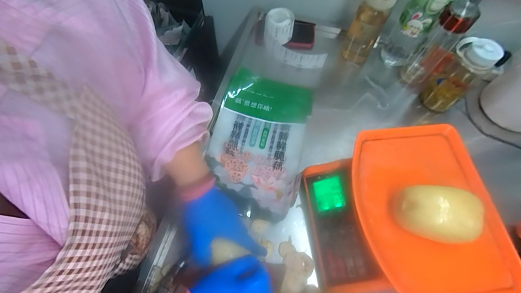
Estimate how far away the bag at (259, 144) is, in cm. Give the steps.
Edges: (269, 79), (243, 215)
Actual span: about 31.7 cm
Span in pixels = sqrt((269 - 243)^2 + (215 - 79)^2) = 138 px
Focal length: about 260 px
Depth = focal length * actual span / span in pixels = 260 * 31.7 / 138 = 59.7 cm
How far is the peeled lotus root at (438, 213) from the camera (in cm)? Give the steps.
Edges: (393, 209), (484, 218)
Actual span: about 13.6 cm
Span in pixels = sqrt((484 - 393)^2 + (218 - 209)^2) = 91 px
Depth = focal length * actual span / span in pixels = 260 * 13.6 / 91 = 38.9 cm
